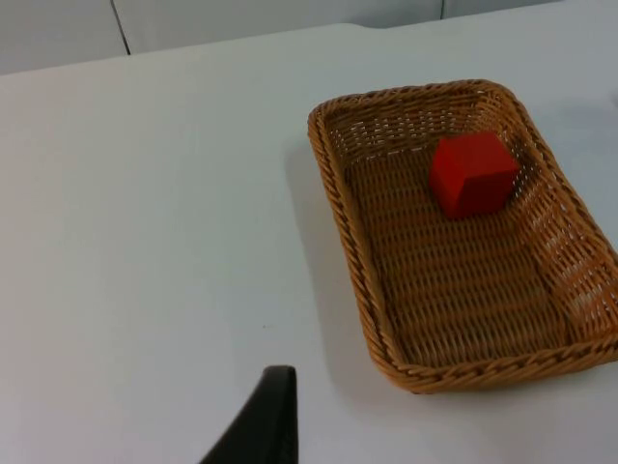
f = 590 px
### Depth-wise, point (131, 348) or point (576, 57): which comes first? Use a full sentence.
Measured from the camera, the closer of point (131, 348) and point (576, 57) is point (131, 348).

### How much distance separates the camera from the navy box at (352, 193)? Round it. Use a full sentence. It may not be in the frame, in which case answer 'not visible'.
not visible

### Locate a cube and estimate the distance from the camera (mm). It may not be in the frame, in which case answer 'not visible'.
(472, 174), 468 mm

### How far does the camera sit from the basket at (340, 203)? Roughly is fine. Use a full sentence. It may not be in the frame, in which case answer 'not visible'.
The z-distance from the camera to the basket at (340, 203) is 457 mm.

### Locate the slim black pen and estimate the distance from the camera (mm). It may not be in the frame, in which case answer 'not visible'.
not visible

